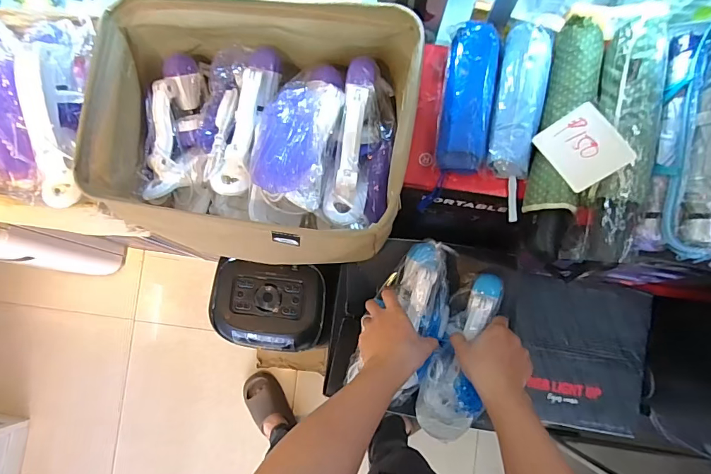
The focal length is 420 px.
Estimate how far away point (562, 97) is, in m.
0.469
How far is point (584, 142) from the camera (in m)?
0.465
